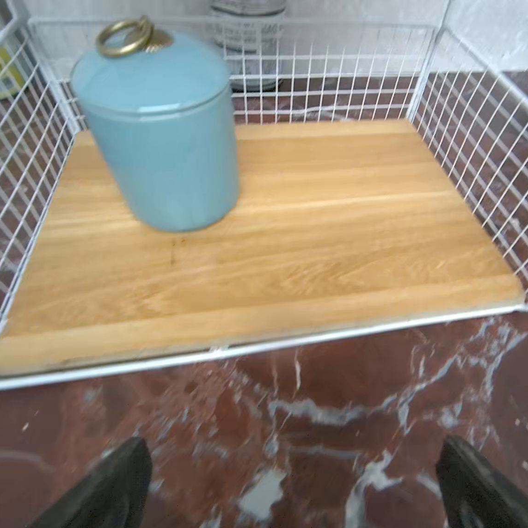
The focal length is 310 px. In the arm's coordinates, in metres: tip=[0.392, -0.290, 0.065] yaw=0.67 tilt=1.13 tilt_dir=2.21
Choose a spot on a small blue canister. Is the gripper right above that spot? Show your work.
Small blue canister: at (151, 85)
Going straight down, the gripper lands at: (284, 477)
Offset right in the picture ≈ -0.065 m
Offset up in the picture ≈ 0.126 m
Picture right, in the arm's axes = (cos(yaw), sin(yaw)) = (cos(0.67), sin(0.67)) = (0.784, 0.621)
Picture up, in the arm's axes = (-sin(yaw), cos(yaw)) = (-0.621, 0.784)
Move = offset right × picture right + offset up × picture up = -0.065 × (0.784, 0.621) + 0.126 × (-0.621, 0.784) = (-0.129, 0.058) m
Target = tip + move = (0.392, -0.290) + (-0.129, 0.058) = (0.263, -0.232) m
Length of the move = √((-0.129)² + 0.058²) = 0.141 m
Lined up (within 0.02 m)? 0.141 ≥ 0.02, so no
